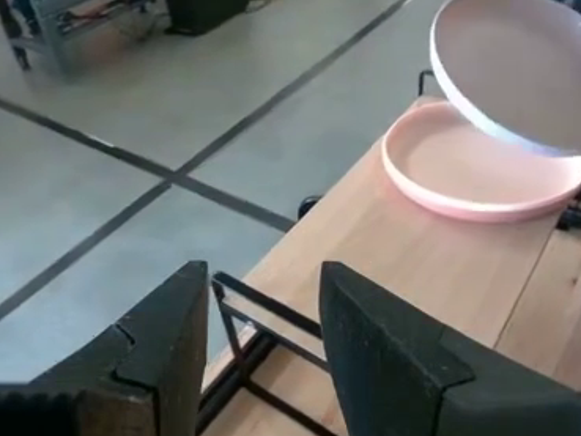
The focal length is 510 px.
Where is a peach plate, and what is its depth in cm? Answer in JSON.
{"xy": [463, 173], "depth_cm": 51.7}
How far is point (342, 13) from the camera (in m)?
3.739
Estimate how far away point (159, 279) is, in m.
1.904
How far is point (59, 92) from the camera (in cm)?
342.1
